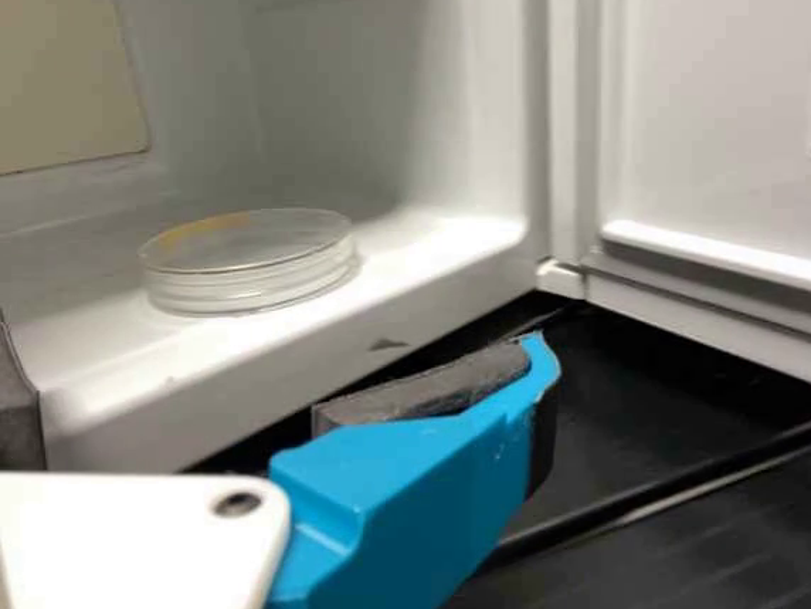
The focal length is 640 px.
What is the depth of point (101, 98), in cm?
42.1
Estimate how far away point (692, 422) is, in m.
0.27
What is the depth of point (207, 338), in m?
0.24
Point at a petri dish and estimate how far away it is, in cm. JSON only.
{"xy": [244, 273], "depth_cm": 25.8}
